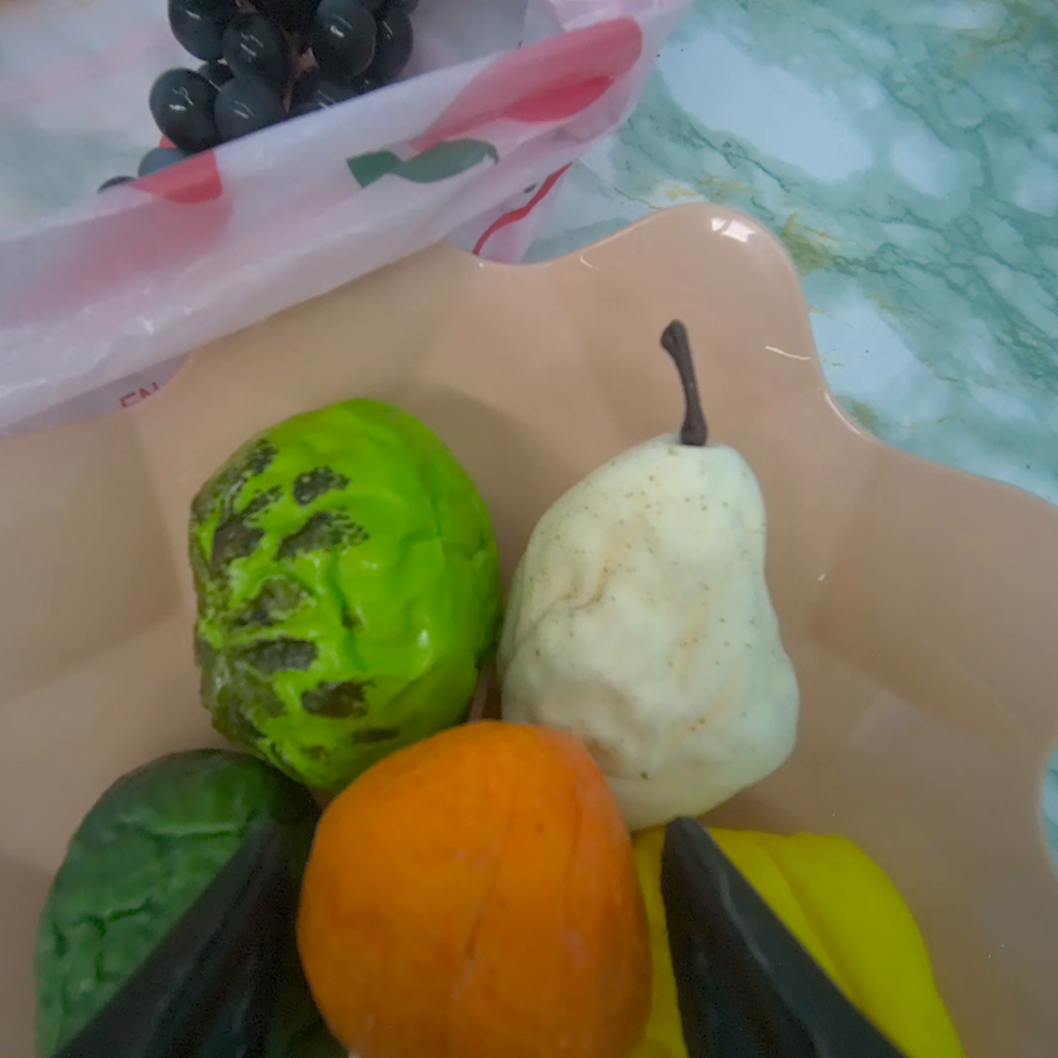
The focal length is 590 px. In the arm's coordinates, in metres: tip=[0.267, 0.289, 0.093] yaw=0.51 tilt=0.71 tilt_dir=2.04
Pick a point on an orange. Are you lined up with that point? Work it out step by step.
Orange: at (473, 916)
Going straight down, the gripper lands at: (462, 855)
Gap right in the picture ≈ 0.000 m
Gap up in the picture ≈ 0.000 m
Picture right, in the arm's axes = (cos(yaw), sin(yaw)) = (cos(0.51), sin(0.51)) = (0.873, 0.488)
Picture up, in the arm's axes = (-sin(yaw), cos(yaw)) = (-0.488, 0.873)
Move = gap right · picture right + gap up · picture up = 0.000 · (0.873, 0.488) + 0.000 · (-0.488, 0.873) = (0.000, 0.000) m
Target = tip + move = (0.267, 0.289) + (0.000, 0.000) = (0.267, 0.289) m
Length of the move = √(0.000² + 0.000²) = 0.000 m
Lined up (within 0.02 m)? 0.000 < 0.02, so yes
